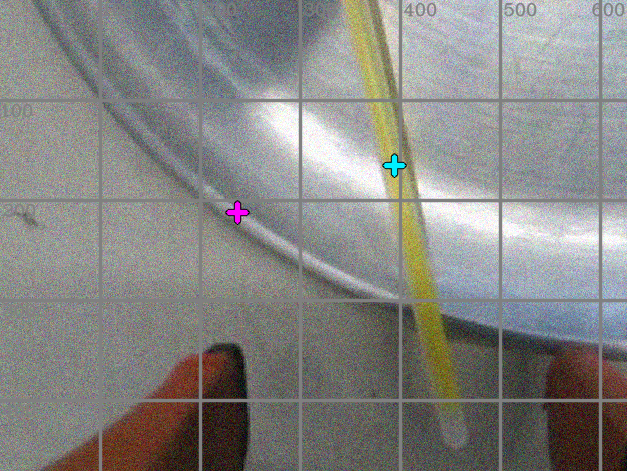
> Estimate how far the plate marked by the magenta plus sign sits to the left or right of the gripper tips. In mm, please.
Left 34 mm.
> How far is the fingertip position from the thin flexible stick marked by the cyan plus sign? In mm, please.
Around 45 mm.
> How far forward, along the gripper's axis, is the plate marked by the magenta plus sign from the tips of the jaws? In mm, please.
Around 27 mm.
